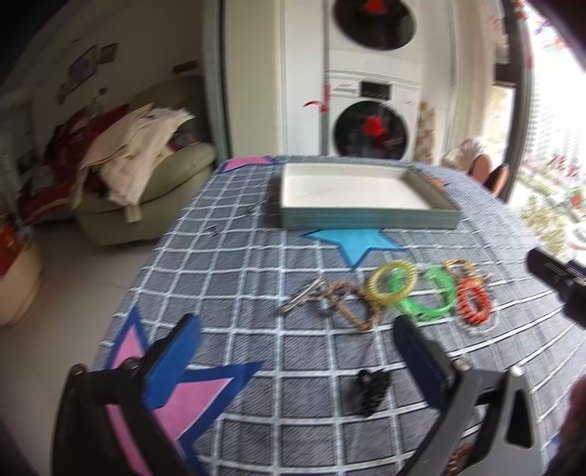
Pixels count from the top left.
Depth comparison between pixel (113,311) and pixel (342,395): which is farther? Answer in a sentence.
Pixel (113,311) is the more distant one.
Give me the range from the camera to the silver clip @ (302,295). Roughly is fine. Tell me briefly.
Depth: 22cm.
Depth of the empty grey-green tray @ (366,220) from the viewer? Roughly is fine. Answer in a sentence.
The depth is 30cm.
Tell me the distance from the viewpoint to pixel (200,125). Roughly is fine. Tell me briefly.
111cm.
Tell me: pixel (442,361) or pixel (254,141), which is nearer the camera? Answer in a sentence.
Pixel (442,361) is nearer.
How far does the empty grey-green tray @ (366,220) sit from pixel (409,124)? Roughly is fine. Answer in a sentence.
That's roughly 133cm.
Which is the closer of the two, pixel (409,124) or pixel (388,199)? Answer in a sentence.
The nearer one is pixel (388,199).
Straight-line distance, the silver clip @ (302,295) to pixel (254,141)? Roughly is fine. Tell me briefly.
About 111cm, straight-line.
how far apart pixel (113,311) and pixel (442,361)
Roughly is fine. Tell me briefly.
~125cm
